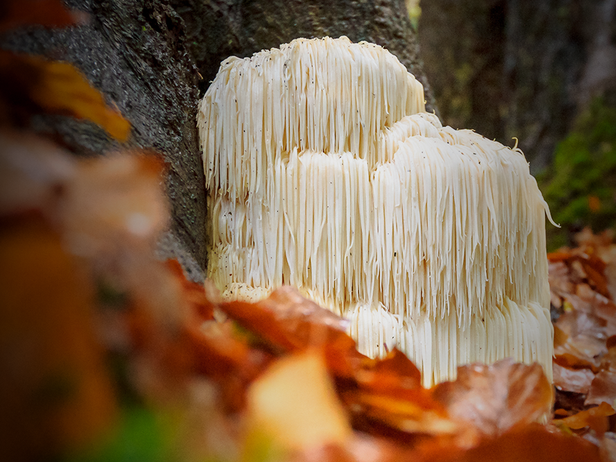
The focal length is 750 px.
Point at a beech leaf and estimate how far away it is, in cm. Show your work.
Location: (497, 395)
Edge pixels: (433, 396), (552, 393)
Apparent size = √((552 - 433)² + (396 - 393)²) = 119 px
Physical size ≈ 6.2 cm
Depth = focal length × physical size / apparent size = 750 × 6.2 / 119 = 39.1 cm
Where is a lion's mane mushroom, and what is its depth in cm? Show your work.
Location: (373, 206)
Edge pixels: (209, 87), (550, 340)
Apparent size = √((550 - 209)² + (340 - 87)²) = 425 px
Physical size ≈ 28.1 cm
Depth = focal length × physical size / apparent size = 750 × 28.1 / 425 = 49.6 cm
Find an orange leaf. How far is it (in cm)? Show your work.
Location: (290, 321)
Edge pixels: (218, 305), (353, 339)
Apparent size = √((353 - 218)² + (339 - 305)²) = 139 px
Physical size ≈ 7.3 cm
Depth = focal length × physical size / apparent size = 750 × 7.3 / 139 = 39.4 cm
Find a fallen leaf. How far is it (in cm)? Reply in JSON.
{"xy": [48, 91], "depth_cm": 30.6}
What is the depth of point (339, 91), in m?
0.50
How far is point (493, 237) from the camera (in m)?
0.50
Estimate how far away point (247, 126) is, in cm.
49.6
